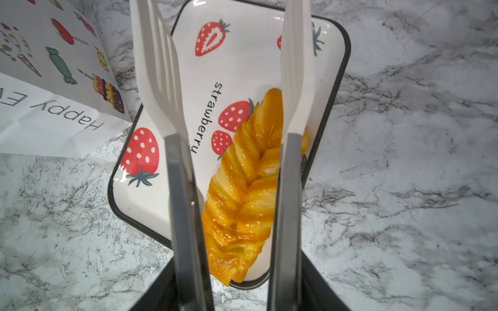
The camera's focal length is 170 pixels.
In end-effector terms, how much left/right and up/down until the tool tip points at the strawberry-print tray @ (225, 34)? Round it. Reply in plain English.
=> Just 2 centimeters left and 12 centimeters up.
How far ahead of the fingertips is the strawberry-print tray, measured along the gripper's pointing direction? Round it. Reply in plain English.
=> 26 centimeters in the pointing direction.
